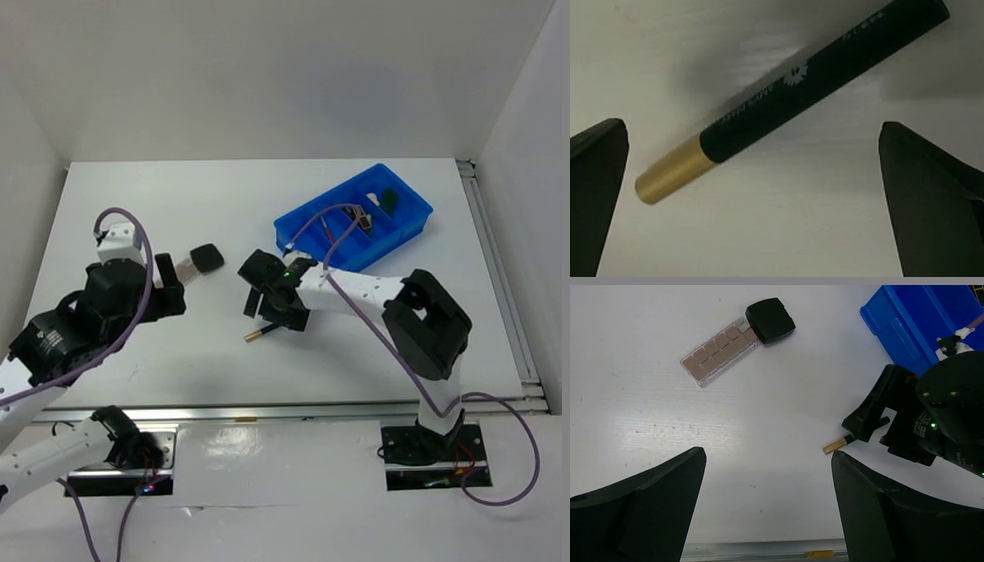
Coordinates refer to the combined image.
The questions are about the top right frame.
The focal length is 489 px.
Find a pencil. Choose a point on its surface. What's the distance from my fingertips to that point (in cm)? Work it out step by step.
Where the fingertips would meet: pixel (751, 132), depth ≈ 14.9 cm
Pencil: pixel (791, 92), depth ≈ 15.4 cm
Forward = object depth - fingertip depth = 15.4 - 14.9 = 0.5 cm
Right of the fingertips ≈ 1.2 cm
Down from the fingertips ≈ -1.2 cm
Total distance = √(forward² + right² + down²) = √(0.5² + 1.2² + (-1.2)²) = 1.8 cm
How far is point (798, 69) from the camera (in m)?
0.15
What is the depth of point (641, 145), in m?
0.19
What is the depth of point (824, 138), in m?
0.17
